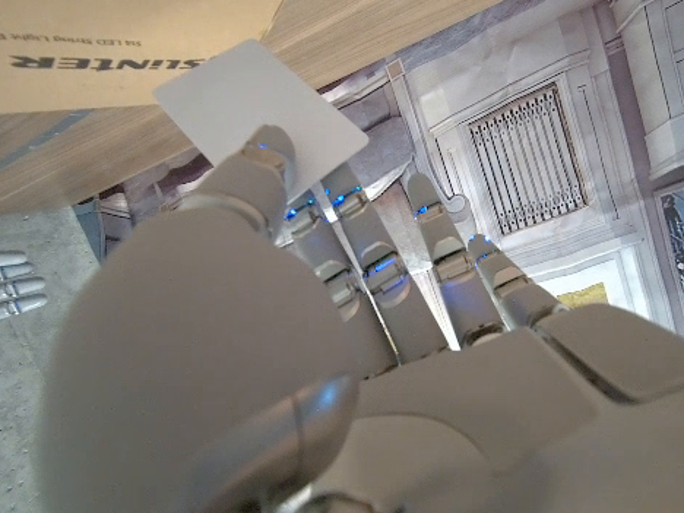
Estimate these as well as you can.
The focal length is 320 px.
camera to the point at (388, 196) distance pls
About 61.5 cm.
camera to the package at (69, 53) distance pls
About 20.3 cm.
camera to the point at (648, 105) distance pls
About 43.5 cm.
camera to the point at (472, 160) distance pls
About 54.2 cm.
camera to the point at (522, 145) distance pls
About 50.6 cm.
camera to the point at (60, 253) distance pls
About 91.1 cm.
